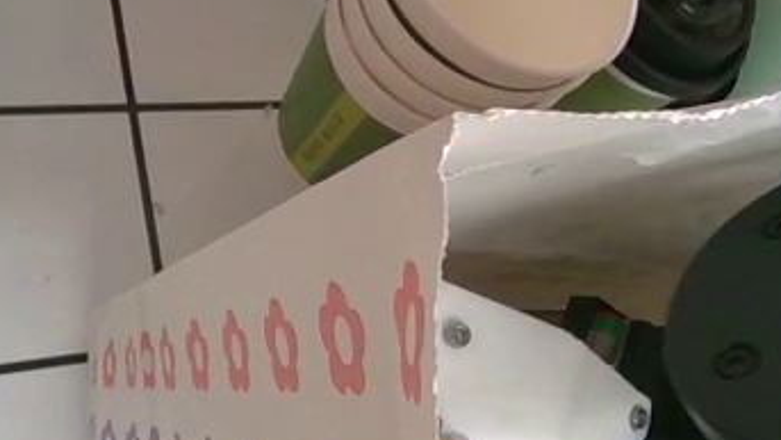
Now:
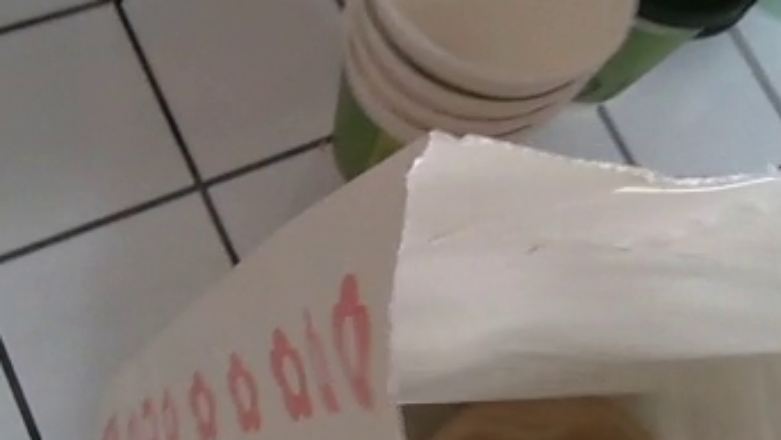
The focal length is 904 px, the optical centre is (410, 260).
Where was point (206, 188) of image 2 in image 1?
[136, 111]
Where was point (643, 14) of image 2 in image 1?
[628, 62]
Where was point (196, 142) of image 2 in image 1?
[140, 64]
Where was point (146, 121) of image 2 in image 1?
[94, 28]
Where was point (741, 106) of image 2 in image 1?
hidden
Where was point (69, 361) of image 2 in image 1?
out of view
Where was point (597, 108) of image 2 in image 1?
hidden
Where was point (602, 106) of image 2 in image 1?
hidden
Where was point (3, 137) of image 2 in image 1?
out of view
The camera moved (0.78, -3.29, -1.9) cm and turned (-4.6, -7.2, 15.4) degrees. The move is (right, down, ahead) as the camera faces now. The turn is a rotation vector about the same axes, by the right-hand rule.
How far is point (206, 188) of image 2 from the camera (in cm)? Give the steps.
Match in image 1: (136, 111)
Lens distortion: small
With the camera's turn undone = (136, 111) rotated by (4.6, 7.2, -15.4) degrees = (214, 104)
Parallax in y = 104 - 188 = -84 px
Pixels from centre = 104 - 260 = -156 px
Depth = (focal length * move down - pixels from centre * move ahead) / parallax = (904 * (-3.29) - (-156) * (-1.9)) / (-84) = (-2974.16 - 296.4) / (-84) = -3270.56 / (-84) = 38.9 cm
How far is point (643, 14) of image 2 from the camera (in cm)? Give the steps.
Match in image 1: (628, 62)
Lens distortion: small
With the camera's turn undone = (628, 62) rotated by (4.6, 7.2, -15.4) degrees = (683, -94)
Parallax in y = -94 - 14 = -108 px
Pixels from centre = -94 - 260 = -354 px
Depth = (focal length * move down - pixels from centre * move ahead) / parallax = (904 * (-3.29) - (-354) * (-1.9)) / (-108) = (-2974.16 - 672.6) / (-108) = -3646.76 / (-108) = 33.8 cm
